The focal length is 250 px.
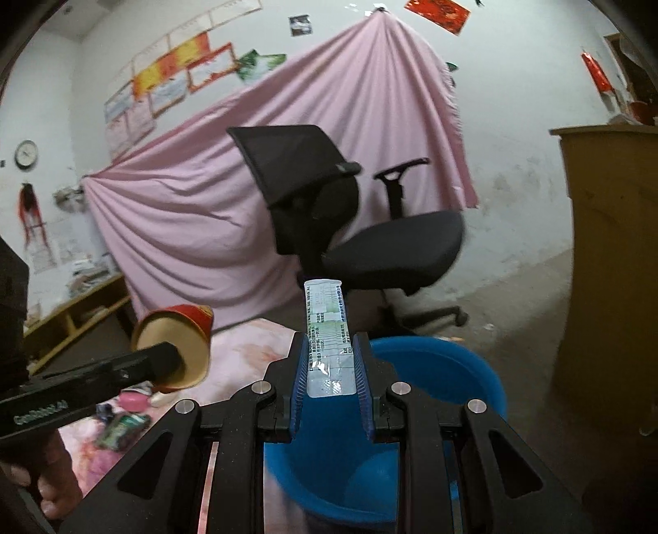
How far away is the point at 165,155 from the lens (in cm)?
92.0

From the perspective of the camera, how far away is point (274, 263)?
1.078 metres

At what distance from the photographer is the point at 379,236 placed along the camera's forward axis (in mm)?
697

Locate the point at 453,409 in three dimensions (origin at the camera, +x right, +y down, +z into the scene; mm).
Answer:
(43, 46, 68)

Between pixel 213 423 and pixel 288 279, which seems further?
pixel 288 279

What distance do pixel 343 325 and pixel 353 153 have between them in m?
0.988

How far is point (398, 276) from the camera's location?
18.82 inches

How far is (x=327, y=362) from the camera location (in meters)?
0.113

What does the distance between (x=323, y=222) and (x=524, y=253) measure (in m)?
1.133

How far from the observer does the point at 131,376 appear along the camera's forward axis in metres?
0.094

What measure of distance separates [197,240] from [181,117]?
25.59 inches

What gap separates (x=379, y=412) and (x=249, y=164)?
687 mm

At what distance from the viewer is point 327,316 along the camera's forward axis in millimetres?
133

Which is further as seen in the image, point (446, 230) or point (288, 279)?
point (288, 279)

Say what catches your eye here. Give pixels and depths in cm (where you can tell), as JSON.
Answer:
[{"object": "blue basin", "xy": [473, 370], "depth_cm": 24.5}, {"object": "black office chair", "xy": [364, 234]}]

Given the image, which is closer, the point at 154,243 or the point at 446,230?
the point at 446,230

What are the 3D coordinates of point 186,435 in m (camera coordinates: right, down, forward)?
(-0.039, 0.045, 0.052)

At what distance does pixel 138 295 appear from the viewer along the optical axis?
3.573 ft
